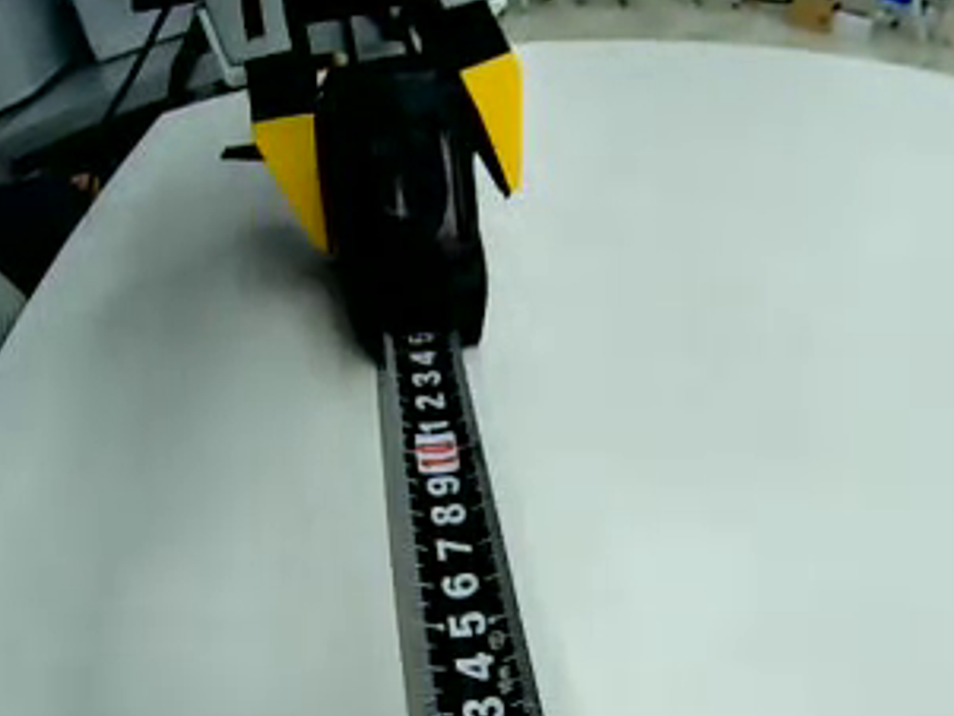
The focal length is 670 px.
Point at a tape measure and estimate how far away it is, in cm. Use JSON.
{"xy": [473, 685], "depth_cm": 13.1}
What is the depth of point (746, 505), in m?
0.17
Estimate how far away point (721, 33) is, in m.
2.87
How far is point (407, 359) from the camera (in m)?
0.20
